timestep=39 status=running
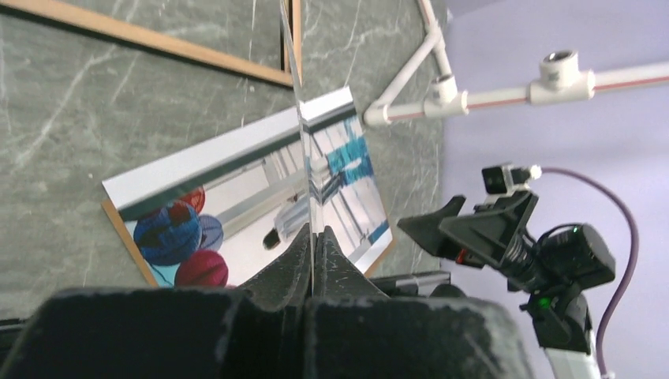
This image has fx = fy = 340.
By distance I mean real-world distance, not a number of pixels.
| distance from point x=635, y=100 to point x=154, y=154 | 0.856 meters |
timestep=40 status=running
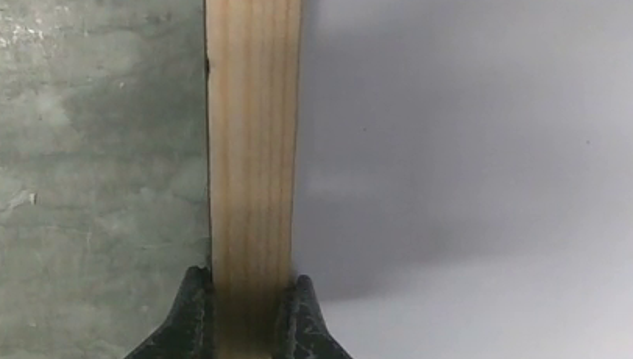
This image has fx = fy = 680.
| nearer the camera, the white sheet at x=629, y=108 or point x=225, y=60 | Point x=225, y=60 |
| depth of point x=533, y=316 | 0.171 meters |
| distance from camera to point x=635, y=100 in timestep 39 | 0.668 meters |
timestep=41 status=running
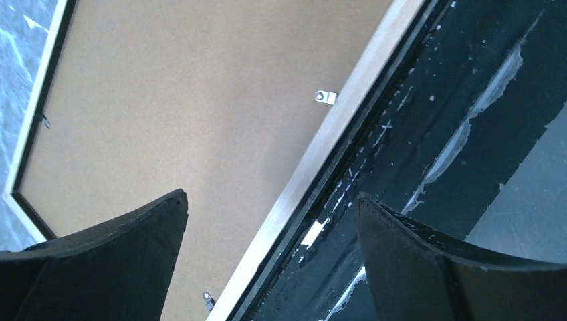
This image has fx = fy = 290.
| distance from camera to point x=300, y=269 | 0.290 meters |
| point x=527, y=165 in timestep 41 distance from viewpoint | 0.231 meters |
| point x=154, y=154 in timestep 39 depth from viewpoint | 0.338 meters |
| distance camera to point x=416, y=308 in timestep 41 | 0.081 meters |
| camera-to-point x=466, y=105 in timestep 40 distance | 0.139 meters |
